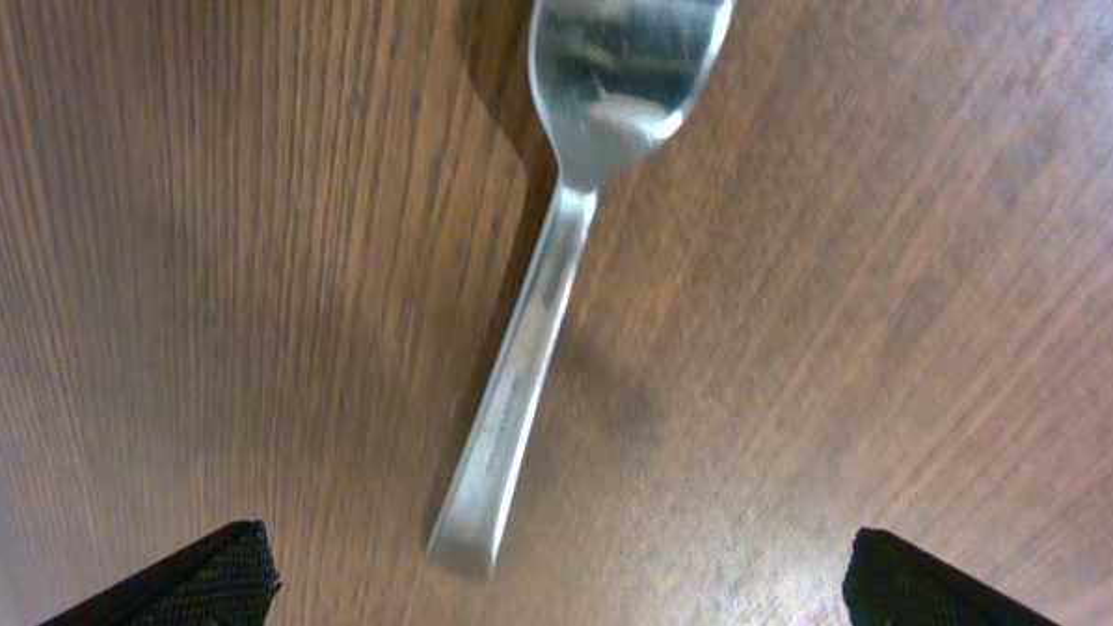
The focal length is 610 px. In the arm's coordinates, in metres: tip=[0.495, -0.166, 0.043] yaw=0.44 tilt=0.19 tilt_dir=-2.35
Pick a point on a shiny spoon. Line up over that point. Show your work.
Shiny spoon: at (624, 53)
Going straight down, the gripper lands at: (592, 390)
Gap right in the picture ≈ 0.004 m
Gap up in the picture ≈ 0.070 m
Picture right, in the arm's axes = (cos(yaw), sin(yaw)) = (cos(0.44), sin(0.44)) = (0.905, 0.426)
Picture up, in the arm's axes = (-sin(yaw), cos(yaw)) = (-0.426, 0.905)
Move = gap right × picture right + gap up × picture up = 0.004 × (0.905, 0.426) + 0.070 × (-0.426, 0.905) = (-0.026, 0.065) m
New position = tip + move = (0.495, -0.166) + (-0.026, 0.065) = (0.469, -0.101) m
Length of the move = √((-0.026)² + 0.065²) = 0.070 m
Already lined up (within 0.02 m)? 0.070 ≥ 0.02, so no
